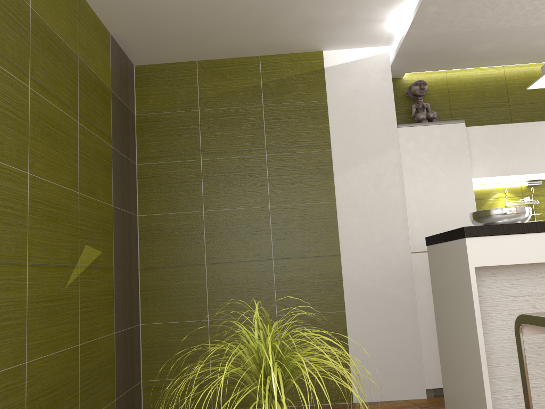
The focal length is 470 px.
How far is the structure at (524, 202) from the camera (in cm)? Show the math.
Opposite edges: (531, 187), (541, 215)
Physical size: about 25.4 cm
Apparent size = sqrt((541 - 531)^2 + (215 - 187)^2) = 30 px
Depth = focal length * physical size / apparent size = 470 * 25.4 / 30 = 397.9 cm
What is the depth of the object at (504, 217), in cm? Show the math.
Opposite edges: (469, 218), (532, 212)
Physical size: about 34.7 cm
Apparent size = sqrt((532 - 469)^2 + (218 - 212)^2) = 63 px
Depth = focal length * physical size / apparent size = 470 * 34.7 / 63 = 258.9 cm
